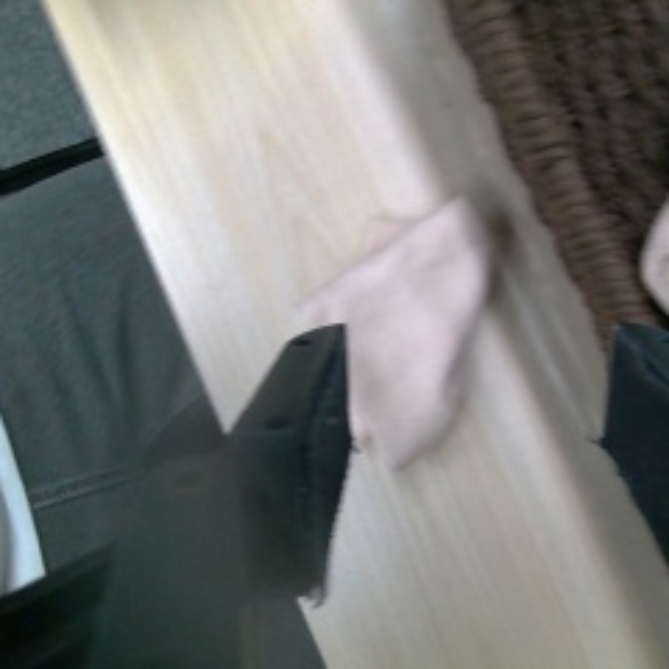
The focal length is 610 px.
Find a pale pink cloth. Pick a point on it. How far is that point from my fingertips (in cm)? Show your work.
Where the fingertips would meet: pixel (473, 369), depth ≈ 11.2 cm
Pale pink cloth: pixel (408, 299), depth ≈ 23.5 cm
Forward = object depth − fingertip depth = 23.5 − 11.2 = 12.3 cm
Right of the fingertips ≈ -1.5 cm
Down from the fingertips ≈ -2.0 cm
Straight-line distance = √(forward² + right² + down²) = √(12.3² + (-1.5)² + (-2.0)²) = 12.6 cm
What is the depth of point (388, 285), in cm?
23.4
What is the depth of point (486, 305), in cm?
25.4
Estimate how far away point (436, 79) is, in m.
0.26
